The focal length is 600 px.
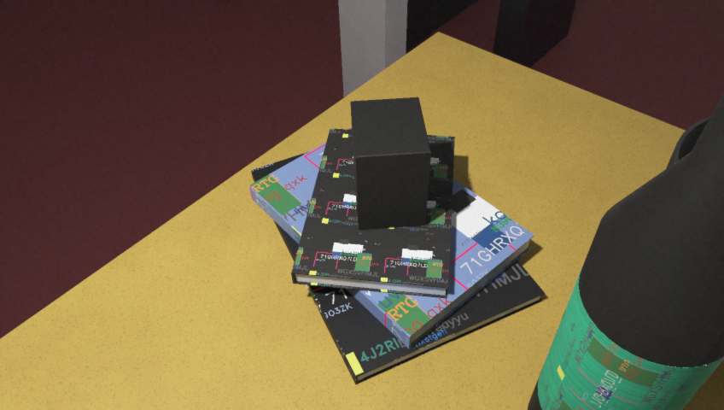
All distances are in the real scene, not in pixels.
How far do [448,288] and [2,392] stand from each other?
335mm

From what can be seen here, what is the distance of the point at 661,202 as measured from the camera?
246 mm

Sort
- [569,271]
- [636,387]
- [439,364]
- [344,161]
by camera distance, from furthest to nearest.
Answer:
[344,161], [569,271], [439,364], [636,387]

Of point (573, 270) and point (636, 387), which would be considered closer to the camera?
point (636, 387)

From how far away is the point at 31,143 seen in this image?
2.033 m

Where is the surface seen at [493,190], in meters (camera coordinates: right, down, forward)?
(0.124, -0.014, 0.564)

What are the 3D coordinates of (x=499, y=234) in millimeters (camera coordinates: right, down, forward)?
(112, 24, 488)

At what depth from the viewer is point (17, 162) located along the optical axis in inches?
77.37

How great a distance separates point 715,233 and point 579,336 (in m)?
0.097

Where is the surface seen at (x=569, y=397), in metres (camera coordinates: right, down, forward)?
(0.116, 0.108, 0.335)

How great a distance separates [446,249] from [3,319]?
149.2 centimetres

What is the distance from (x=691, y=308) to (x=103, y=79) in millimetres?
2383

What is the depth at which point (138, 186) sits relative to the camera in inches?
73.76

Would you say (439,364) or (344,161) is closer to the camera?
(439,364)

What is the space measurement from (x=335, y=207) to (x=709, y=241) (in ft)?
1.002

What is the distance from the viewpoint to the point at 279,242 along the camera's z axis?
52.6 centimetres

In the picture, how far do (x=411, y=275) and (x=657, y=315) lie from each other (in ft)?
0.693

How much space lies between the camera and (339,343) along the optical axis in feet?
1.453

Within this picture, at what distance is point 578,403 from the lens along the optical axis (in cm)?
33.0

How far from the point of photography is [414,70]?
703 mm

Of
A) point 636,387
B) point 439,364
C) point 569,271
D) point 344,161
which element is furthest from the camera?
point 344,161

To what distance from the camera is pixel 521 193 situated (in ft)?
1.838
